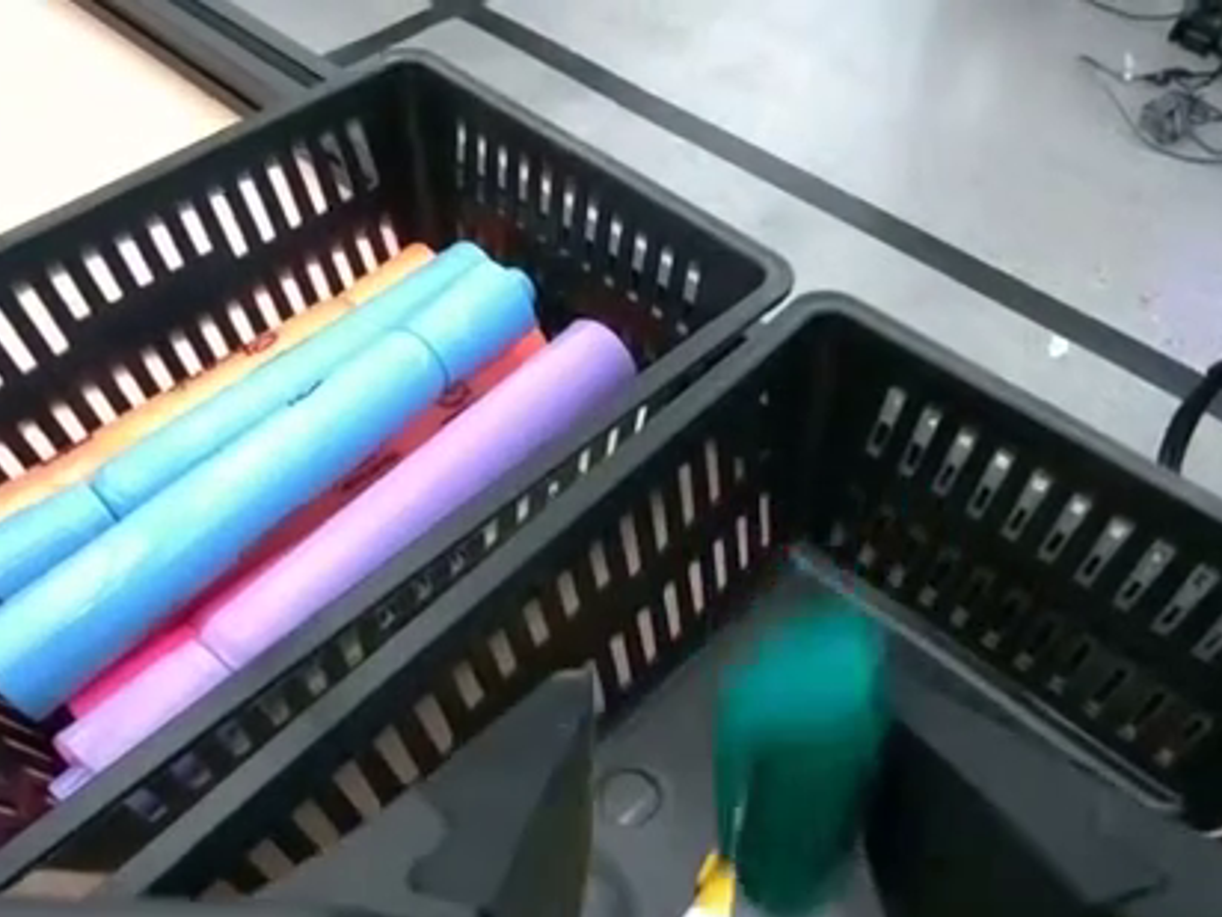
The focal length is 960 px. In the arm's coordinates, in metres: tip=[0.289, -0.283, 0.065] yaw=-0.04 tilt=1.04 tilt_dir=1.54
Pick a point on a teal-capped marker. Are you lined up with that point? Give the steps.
Teal-capped marker: pixel (790, 779)
Where the gripper would land if lowered vertically: (690, 883)
Error right in the image ≈ 0.007 m
Error up in the image ≈ -0.014 m (measured parallel to the ground, though from here the point appears above the landing spot)
Image right, in the arm's axes = (cos(yaw), sin(yaw)) = (cos(-0.04), sin(-0.04)) = (0.999, -0.040)
Image up, in the arm's axes = (-sin(yaw), cos(yaw)) = (0.040, 0.999)
Move = error right × image right + error up × image up = 0.007 × (0.999, -0.040) + (-0.014) × (0.040, 0.999) = (0.006, -0.014) m
Goal = tip + move = (0.289, -0.283) + (0.006, -0.014) = (0.295, -0.297) m
Length of the move = √(0.006² + (-0.014)²) = 0.015 m
Lined up (within 0.02 m)? 0.015 < 0.02, so yes
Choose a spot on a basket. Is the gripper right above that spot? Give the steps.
Basket: pixel (1211, 642)
Where the gripper would land if lowered vertically: (690, 883)
Error right in the image ≈ 0.080 m
Error up in the image ≈ 0.025 m
Image right, in the arm's axes = (cos(yaw), sin(yaw)) = (cos(-0.04), sin(-0.04)) = (0.999, -0.040)
Image up, in the arm's axes = (-sin(yaw), cos(yaw)) = (0.040, 0.999)
Move = error right × image right + error up × image up = 0.080 × (0.999, -0.040) + 0.025 × (0.040, 0.999) = (0.081, 0.022) m
Goal = tip + move = (0.289, -0.283) + (0.081, 0.022) = (0.370, -0.261) m
Length of the move = √(0.081² + 0.022²) = 0.084 m
Lined up (within 0.02 m)? 0.084 ≥ 0.02, so no
